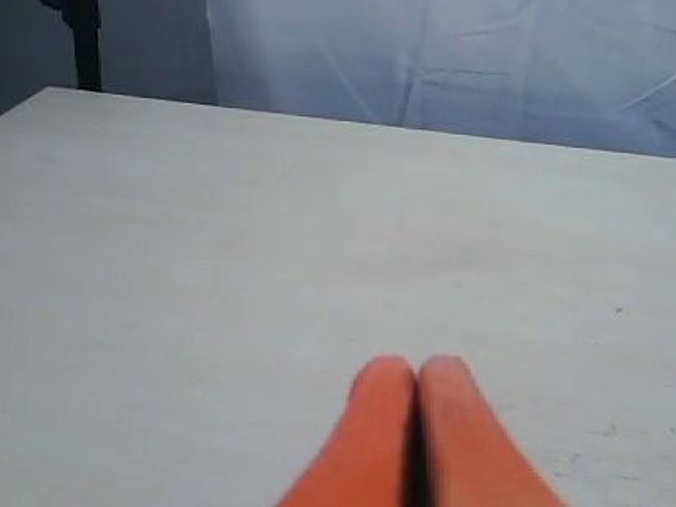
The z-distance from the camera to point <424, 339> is 0.448 m.
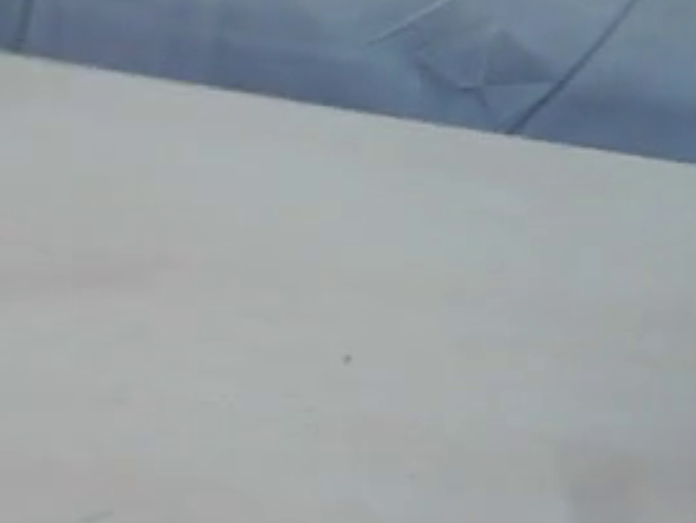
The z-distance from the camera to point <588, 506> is 0.443 m.
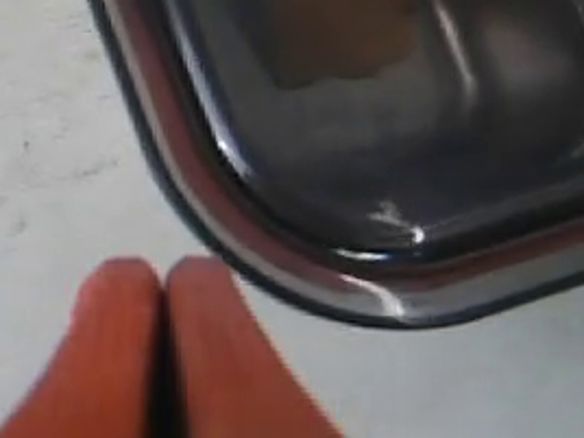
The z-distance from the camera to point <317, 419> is 0.088 m.
